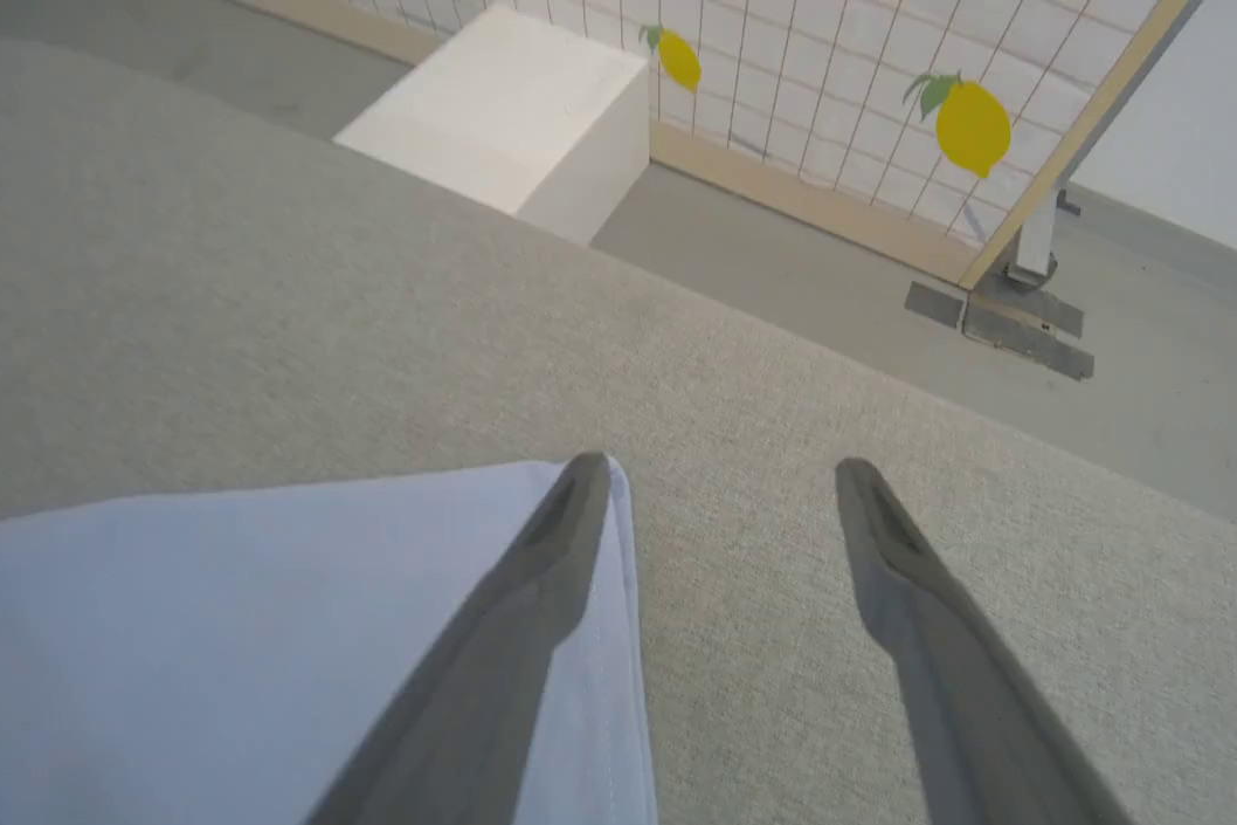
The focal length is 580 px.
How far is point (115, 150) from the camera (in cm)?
26.8
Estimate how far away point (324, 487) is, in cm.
20.0
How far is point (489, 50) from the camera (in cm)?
66.3
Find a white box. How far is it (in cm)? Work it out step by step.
Pixel: (516, 116)
Endpoints: (415, 69), (647, 166)
Size in pixels = √((647 − 415)² + (166 − 69)²) = 251 px
True size ≈ 28.9 cm
Depth = focal length × true size / size in pixels = 580 × 28.9 / 251 = 66.8 cm
